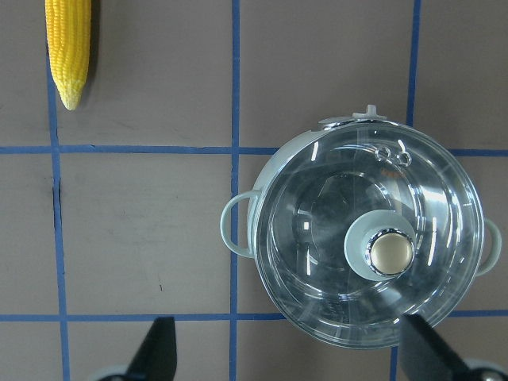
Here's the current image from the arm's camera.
**Quick one: lateral offset from the jaws to the corn seen at (68, 48)? Measure in m.**
Left 0.24 metres.

**How far forward until the jaws are level with the corn seen at (68, 48)? Measure in m.**
0.30 metres.

**Figure out if the end effector must move up or down in its own image frame to point at the corn seen at (68, 48).**
Up.

